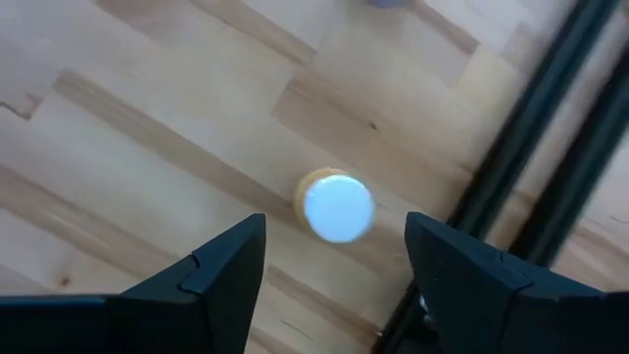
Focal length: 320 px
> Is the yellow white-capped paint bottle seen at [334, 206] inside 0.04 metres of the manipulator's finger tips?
yes
